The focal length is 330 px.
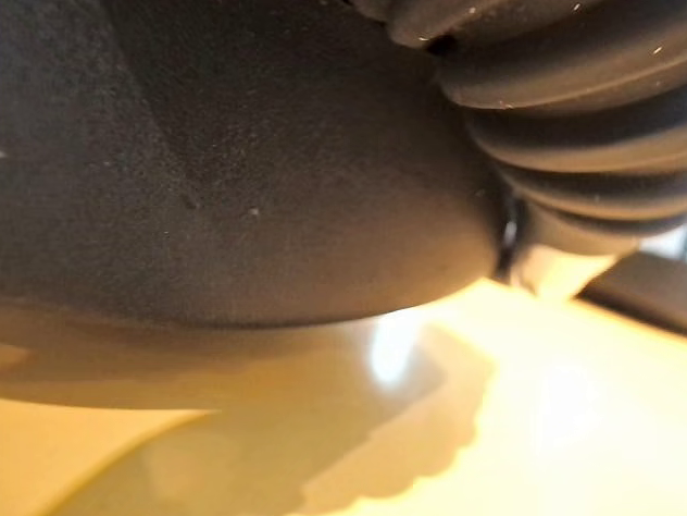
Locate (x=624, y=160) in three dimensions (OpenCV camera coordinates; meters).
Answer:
(0.051, -0.018, 0.058)

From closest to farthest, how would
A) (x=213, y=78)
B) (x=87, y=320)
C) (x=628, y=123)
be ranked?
(x=628, y=123)
(x=213, y=78)
(x=87, y=320)

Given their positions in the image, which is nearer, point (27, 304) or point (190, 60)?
point (190, 60)

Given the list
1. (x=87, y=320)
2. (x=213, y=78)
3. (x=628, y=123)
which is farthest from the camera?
(x=87, y=320)

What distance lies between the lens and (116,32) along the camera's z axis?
67 millimetres

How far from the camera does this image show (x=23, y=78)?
0.224ft

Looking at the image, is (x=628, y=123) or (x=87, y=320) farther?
(x=87, y=320)

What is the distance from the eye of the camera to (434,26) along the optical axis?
2.65 inches

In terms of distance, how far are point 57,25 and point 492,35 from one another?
8.9cm

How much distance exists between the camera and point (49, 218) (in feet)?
0.26

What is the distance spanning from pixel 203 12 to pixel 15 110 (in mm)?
44

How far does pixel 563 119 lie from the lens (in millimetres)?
63

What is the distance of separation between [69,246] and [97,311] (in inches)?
0.94

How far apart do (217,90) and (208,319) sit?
7.4 centimetres

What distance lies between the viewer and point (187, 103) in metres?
0.08

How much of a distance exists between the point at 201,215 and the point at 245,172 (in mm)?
20

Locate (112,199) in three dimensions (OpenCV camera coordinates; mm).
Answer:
(-56, -14, 82)

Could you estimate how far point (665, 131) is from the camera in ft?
0.16

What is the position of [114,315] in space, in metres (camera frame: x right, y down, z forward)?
(-0.071, 0.018, 0.103)

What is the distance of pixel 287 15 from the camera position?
0.241 feet

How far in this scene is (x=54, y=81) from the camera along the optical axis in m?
0.07
